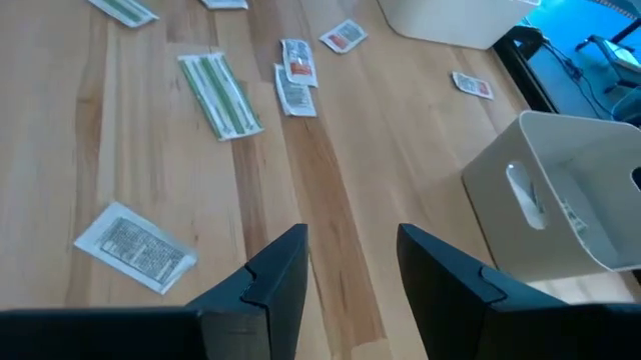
1. Moving sideways at a steady speed, the green strip would exit the picture quickest by heading which way, right or left?
left
2. Someone directly in front of the camera, looking back at it, wants to face the white packet at (135,245). Should they turn left or right?
right
3. Which vertical edge of the frame is not the closest one to the green strip, left or right?
right
4. If you guide a person facing the camera toward the white packet at (135,245) by clock directions, with 12 straight ahead, is it closer to 9 o'clock or 3 o'clock?
3 o'clock
